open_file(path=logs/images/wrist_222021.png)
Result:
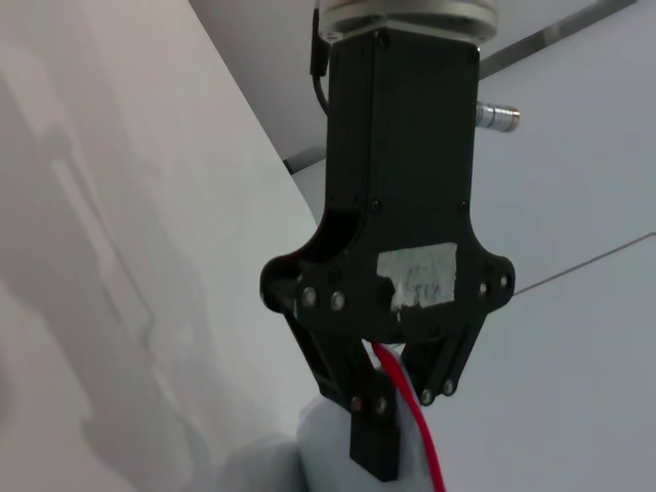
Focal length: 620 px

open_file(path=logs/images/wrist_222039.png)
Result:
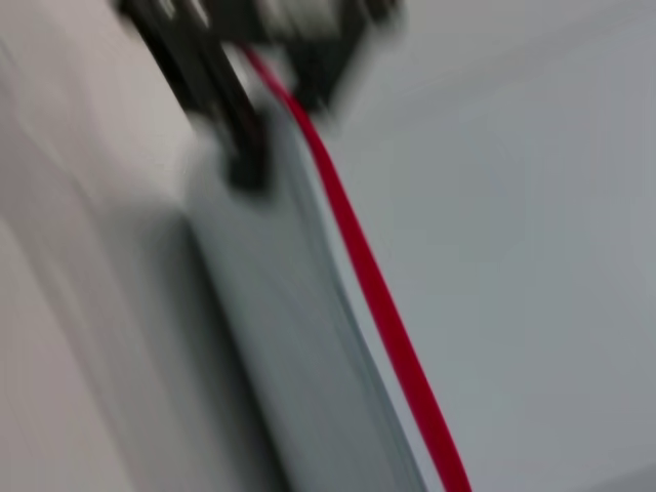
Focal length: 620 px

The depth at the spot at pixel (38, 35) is 12.4 inches.
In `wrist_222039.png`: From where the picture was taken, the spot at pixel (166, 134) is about 14.9 inches away.
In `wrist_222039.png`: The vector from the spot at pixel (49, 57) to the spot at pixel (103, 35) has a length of 2.2 inches.
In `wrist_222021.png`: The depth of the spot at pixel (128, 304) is 11.4 inches.
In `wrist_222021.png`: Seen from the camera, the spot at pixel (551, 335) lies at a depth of 26.9 inches.
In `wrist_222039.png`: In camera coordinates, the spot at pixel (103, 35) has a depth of 14.4 inches.
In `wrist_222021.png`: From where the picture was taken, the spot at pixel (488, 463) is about 25.3 inches away.
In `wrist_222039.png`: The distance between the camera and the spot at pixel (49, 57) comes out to 12.5 inches.
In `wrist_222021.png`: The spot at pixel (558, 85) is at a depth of 34.9 inches.
